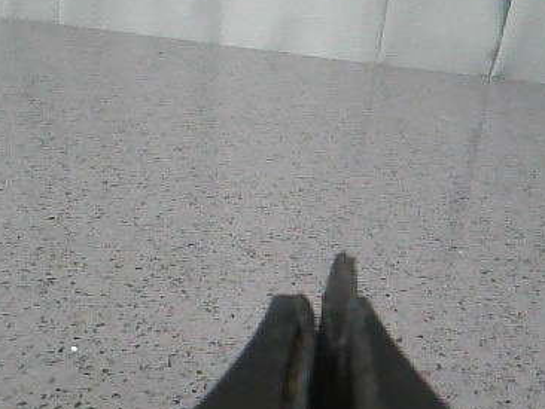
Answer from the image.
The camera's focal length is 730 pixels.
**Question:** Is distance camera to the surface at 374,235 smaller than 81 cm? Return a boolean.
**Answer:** true

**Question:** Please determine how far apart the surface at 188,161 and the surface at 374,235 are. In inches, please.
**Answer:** 5 in

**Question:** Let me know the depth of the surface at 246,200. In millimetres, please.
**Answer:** 395 mm

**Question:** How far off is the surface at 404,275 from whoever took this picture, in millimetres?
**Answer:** 333 mm

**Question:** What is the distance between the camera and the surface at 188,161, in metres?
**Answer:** 0.44 m

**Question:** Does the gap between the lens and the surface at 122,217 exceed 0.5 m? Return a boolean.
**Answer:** false

